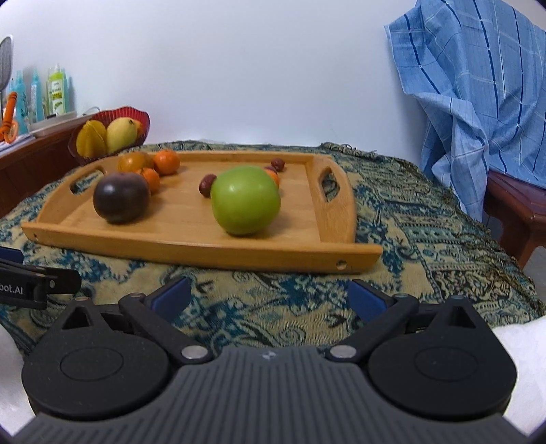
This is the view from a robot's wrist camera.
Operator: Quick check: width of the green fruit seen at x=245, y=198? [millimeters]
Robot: 56 millimeters
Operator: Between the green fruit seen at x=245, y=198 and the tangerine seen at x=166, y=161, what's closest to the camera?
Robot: the green fruit
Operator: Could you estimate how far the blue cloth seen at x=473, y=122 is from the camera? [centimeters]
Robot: 37.7 centimeters
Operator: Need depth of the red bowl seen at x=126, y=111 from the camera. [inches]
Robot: 22.7 inches
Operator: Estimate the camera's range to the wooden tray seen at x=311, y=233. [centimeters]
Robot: 23.2 centimeters
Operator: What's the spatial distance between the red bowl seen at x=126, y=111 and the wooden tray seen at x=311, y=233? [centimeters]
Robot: 63.5 centimeters
